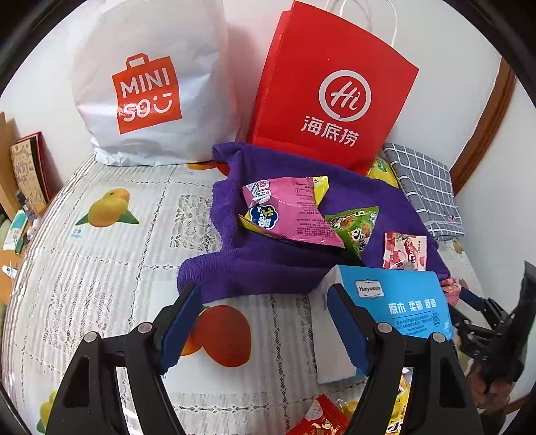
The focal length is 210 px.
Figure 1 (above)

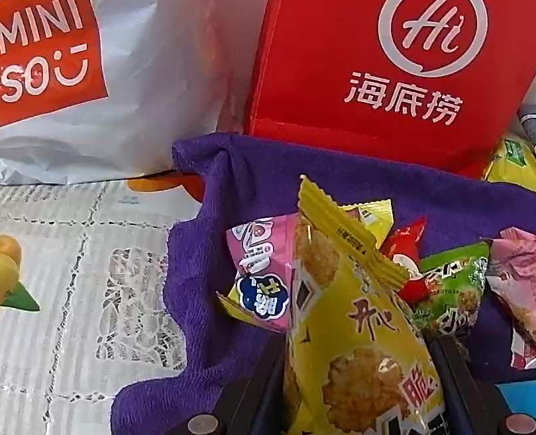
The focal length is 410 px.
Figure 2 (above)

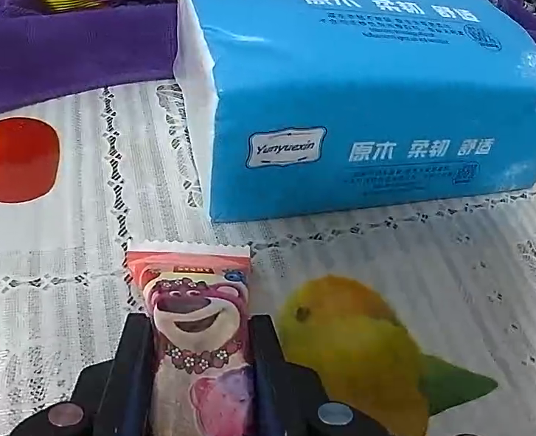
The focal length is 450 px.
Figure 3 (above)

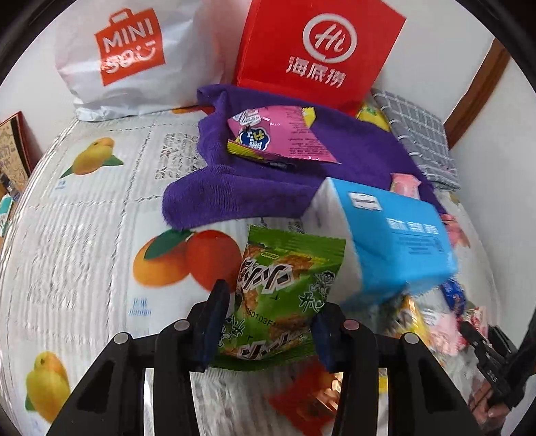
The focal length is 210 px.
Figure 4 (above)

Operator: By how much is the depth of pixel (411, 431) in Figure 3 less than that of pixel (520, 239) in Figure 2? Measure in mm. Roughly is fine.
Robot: 96 millimeters
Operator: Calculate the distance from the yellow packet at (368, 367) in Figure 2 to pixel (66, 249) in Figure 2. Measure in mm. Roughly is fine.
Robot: 228 millimeters
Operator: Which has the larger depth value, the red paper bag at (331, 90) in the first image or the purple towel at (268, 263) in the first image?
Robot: the red paper bag
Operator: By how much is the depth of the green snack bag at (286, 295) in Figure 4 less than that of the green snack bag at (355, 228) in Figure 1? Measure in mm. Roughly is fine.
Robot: 121 millimeters
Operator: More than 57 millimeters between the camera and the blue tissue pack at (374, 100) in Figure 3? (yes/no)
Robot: yes
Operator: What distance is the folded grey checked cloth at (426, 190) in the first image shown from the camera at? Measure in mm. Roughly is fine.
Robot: 376 millimeters
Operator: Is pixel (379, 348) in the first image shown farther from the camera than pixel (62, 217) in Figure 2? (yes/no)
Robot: no
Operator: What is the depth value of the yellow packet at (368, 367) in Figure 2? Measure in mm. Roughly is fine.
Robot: 76 millimeters
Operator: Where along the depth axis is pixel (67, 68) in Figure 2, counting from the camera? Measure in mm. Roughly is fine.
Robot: 224 millimeters
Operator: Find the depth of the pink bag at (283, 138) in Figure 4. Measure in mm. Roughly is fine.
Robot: 177 millimeters
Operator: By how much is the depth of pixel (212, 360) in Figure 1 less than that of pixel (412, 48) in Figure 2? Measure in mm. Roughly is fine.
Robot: 135 millimeters
